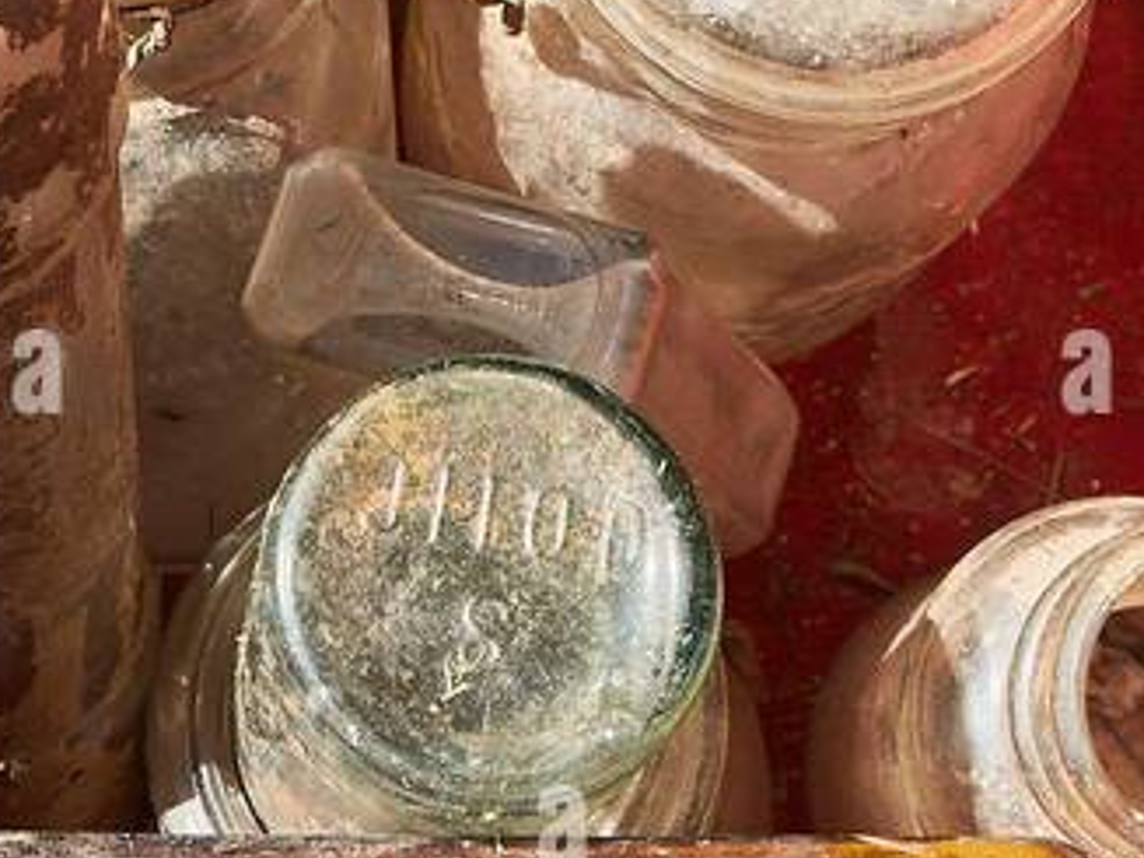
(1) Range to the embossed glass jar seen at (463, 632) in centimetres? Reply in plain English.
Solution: Roughly 73.3 cm.
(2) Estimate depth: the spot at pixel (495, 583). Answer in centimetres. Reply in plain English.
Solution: Somewhere near 73.5 cm.
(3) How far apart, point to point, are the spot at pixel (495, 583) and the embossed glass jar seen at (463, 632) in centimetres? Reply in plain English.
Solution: Best guess: 0.7 cm.
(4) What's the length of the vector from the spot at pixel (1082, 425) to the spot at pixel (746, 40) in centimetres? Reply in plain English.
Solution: ~17.4 cm
